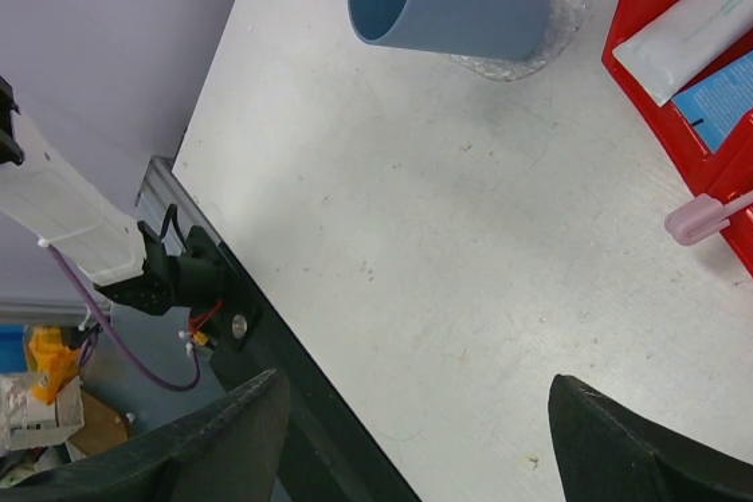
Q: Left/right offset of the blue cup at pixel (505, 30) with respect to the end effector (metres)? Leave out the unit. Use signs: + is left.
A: -0.060
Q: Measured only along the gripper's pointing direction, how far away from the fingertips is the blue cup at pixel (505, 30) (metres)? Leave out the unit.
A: 0.322
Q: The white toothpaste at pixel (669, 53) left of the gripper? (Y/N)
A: N
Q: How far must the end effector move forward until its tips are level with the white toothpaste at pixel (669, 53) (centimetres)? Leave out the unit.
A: 23.4
